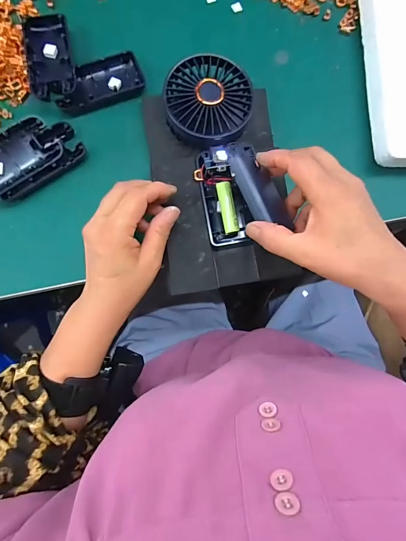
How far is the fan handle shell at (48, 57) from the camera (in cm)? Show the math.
Endpoints: (37, 16), (50, 101)
Physical span ≈ 8.7 cm
Apparent span = sqrt((50 - 37)^2 + (101 - 16)^2) = 86 px
Focal length ≈ 320 px
Distance from the camera = focal length * physical span / apparent span = 320 * 8.7 / 86 = 32.4 cm
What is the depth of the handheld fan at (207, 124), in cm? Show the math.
Endpoints: (213, 53), (213, 246)
Physical span ≈ 19.1 cm
Apparent span = 246 - 53 = 193 px
Distance from the camera = focal length * physical span / apparent span = 320 * 19.1 / 193 = 31.7 cm
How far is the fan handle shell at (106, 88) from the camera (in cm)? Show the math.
Endpoints: (55, 101), (142, 73)
Physical span ≈ 9.7 cm
Apparent span = sqrt((142 - 55)^2 + (101 - 73)^2) = 91 px
Distance from the camera = focal length * physical span / apparent span = 320 * 9.7 / 91 = 34.1 cm
